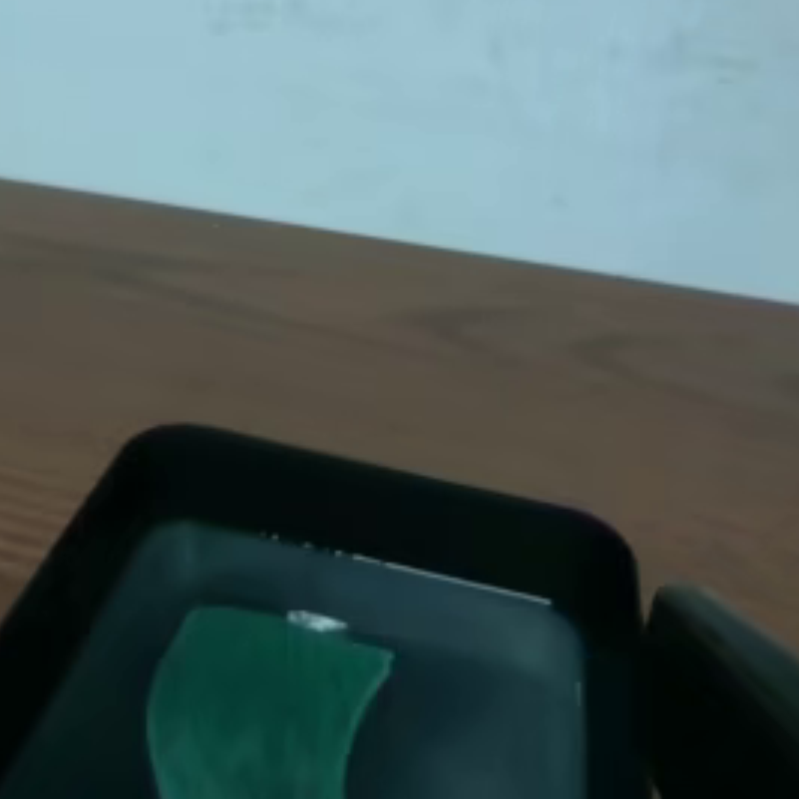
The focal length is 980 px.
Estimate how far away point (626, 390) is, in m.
0.500
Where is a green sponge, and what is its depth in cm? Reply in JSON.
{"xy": [264, 680], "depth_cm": 28.8}
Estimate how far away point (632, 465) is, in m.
0.446
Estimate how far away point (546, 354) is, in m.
0.528
